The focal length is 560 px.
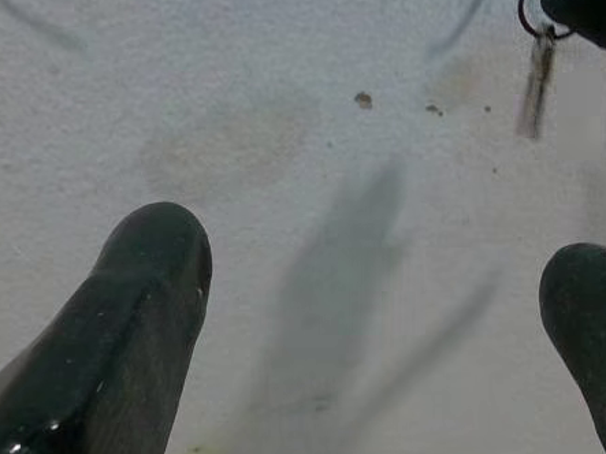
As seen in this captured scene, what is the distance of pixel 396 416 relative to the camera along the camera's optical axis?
363 mm

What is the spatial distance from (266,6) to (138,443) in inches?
7.65

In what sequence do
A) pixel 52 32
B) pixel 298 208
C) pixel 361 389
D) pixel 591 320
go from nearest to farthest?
pixel 591 320 < pixel 52 32 < pixel 298 208 < pixel 361 389

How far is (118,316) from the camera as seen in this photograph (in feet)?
0.228

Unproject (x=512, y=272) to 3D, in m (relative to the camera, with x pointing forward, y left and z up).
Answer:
(0.319, -0.123, -0.027)

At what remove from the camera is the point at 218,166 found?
0.844 ft

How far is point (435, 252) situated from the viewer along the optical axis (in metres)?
0.303

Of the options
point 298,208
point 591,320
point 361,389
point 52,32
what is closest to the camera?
point 591,320

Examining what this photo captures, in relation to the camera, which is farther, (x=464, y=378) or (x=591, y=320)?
(x=464, y=378)

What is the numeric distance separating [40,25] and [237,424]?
0.240 meters

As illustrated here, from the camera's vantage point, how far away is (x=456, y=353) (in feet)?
1.130

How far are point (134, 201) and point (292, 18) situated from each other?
107 mm

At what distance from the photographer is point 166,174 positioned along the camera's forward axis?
25.5 cm

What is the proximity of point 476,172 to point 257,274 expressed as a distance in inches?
4.93

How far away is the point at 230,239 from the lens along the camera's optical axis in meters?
0.278

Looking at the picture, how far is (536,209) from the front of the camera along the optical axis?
30.1 cm

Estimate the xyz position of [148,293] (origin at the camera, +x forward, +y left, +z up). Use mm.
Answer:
(74, 20, -9)

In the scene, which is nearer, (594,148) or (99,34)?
(99,34)

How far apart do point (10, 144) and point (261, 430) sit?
0.709ft

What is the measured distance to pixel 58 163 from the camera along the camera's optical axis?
0.800ft

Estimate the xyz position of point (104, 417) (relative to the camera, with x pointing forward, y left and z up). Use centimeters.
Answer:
(6.2, 2.1, -2.1)

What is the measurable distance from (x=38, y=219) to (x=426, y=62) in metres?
0.188

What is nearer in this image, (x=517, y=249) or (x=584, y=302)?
(x=584, y=302)
